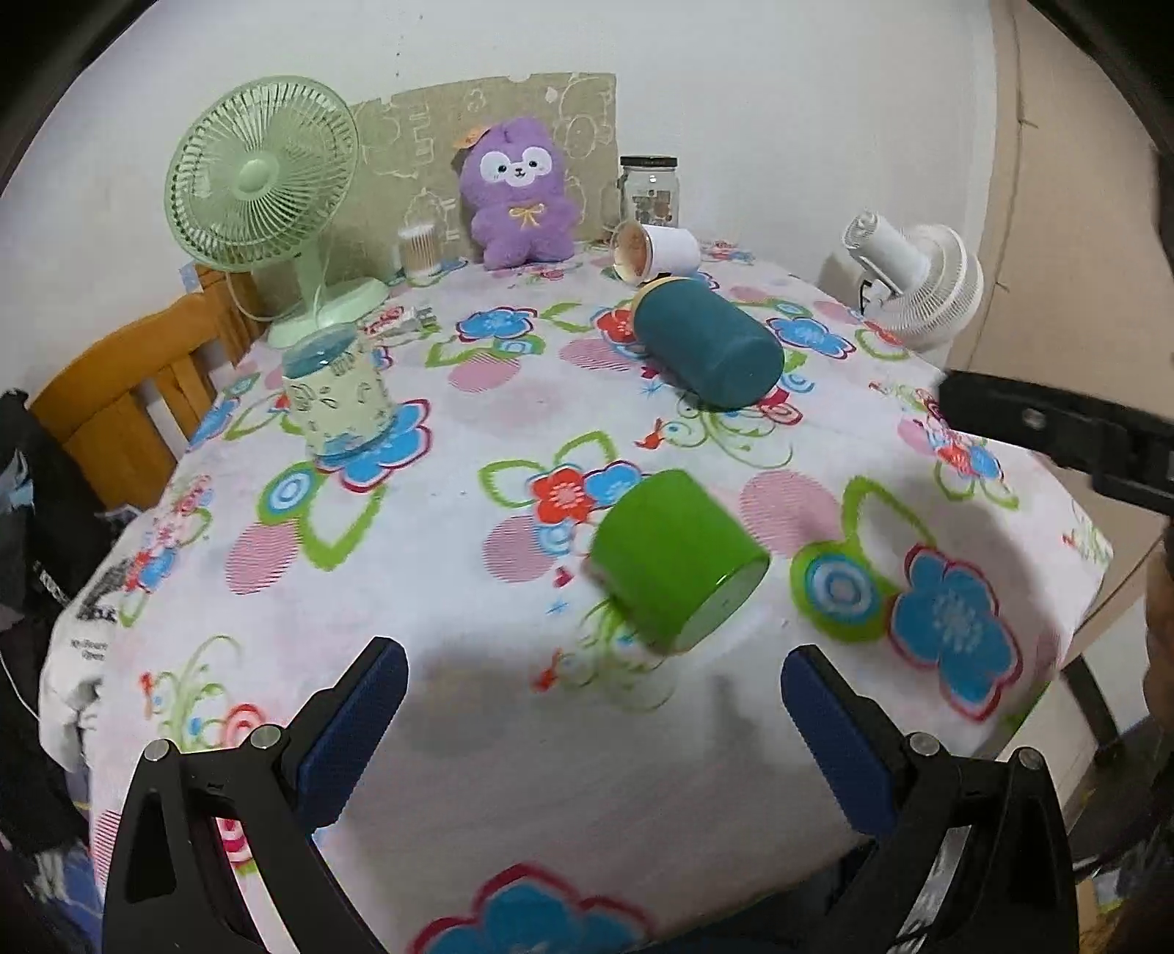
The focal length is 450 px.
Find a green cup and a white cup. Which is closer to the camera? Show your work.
Green cup: at (670, 555), depth ≈ 14.4 cm
White cup: at (646, 253), depth ≈ 41.6 cm
Comparison: 14.4 < 41.6
Closer: green cup
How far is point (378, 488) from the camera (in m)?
0.24
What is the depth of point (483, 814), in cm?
12.5
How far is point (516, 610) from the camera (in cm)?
18.2
